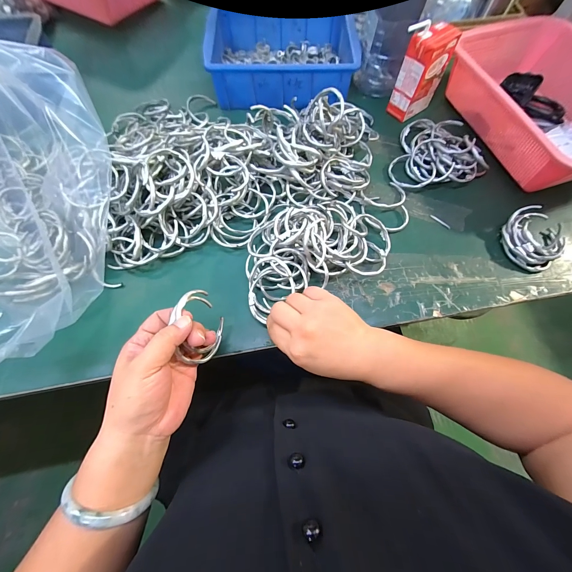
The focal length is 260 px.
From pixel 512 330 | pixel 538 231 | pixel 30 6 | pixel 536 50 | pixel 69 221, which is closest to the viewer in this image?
pixel 69 221

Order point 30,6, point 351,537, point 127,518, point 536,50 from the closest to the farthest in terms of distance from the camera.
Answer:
1. point 351,537
2. point 127,518
3. point 536,50
4. point 30,6

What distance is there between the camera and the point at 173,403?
228mm

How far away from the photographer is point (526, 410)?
0.224m

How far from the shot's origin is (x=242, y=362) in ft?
1.551

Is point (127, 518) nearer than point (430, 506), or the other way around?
point (430, 506)

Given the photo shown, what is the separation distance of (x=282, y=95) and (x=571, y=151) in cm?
44.2

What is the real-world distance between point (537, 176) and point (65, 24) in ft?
2.910

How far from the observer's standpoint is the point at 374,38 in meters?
0.414

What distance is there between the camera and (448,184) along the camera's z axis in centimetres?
40.1

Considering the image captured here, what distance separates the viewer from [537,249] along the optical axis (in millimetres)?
342

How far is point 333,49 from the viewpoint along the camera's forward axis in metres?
0.495

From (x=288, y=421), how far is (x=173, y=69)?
0.660m

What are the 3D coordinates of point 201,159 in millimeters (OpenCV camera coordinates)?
(-105, -158, 329)

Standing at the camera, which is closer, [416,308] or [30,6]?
[416,308]

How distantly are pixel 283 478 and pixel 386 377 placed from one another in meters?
0.128

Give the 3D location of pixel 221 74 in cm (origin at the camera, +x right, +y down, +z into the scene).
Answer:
(-10.0, -33.0, 41.2)

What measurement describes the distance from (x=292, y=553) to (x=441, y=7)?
796 mm

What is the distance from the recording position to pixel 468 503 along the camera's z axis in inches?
5.78

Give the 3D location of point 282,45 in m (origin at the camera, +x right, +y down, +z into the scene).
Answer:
(-0.006, -0.455, 0.500)

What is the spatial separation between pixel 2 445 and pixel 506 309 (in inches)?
72.68

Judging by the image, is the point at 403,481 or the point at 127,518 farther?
the point at 127,518

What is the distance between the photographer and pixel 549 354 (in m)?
1.012
